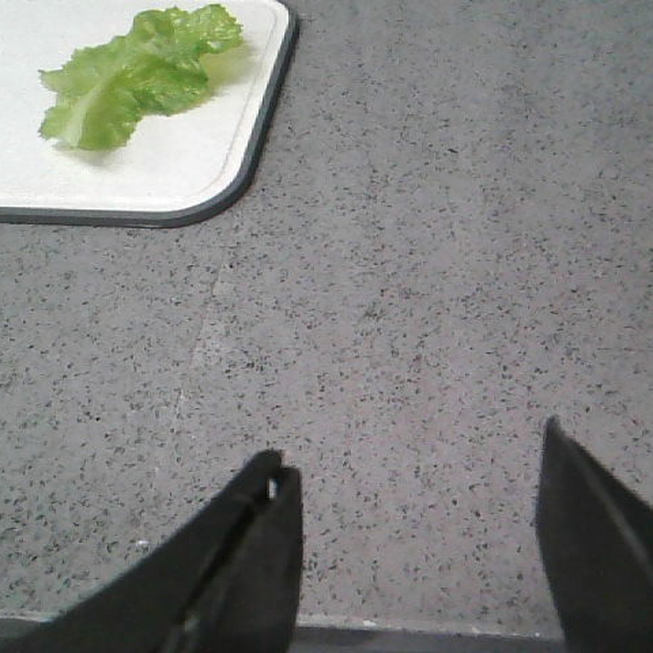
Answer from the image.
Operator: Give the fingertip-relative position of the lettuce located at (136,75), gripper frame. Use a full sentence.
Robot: For the tool tip to get to the lettuce located at (136,75), move it 17.5cm left, 6.0cm up and 35.5cm forward.
